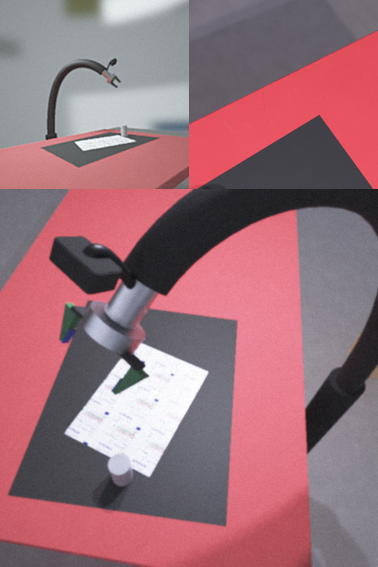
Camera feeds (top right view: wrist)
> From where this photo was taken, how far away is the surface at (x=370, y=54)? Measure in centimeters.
58.7 cm
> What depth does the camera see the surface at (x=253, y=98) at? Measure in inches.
20.8 in
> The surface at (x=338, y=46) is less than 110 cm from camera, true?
nope
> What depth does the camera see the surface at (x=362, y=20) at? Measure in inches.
63.5 in
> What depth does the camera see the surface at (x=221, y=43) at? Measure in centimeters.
146.8 cm
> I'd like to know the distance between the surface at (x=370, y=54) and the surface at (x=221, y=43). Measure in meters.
0.969 m
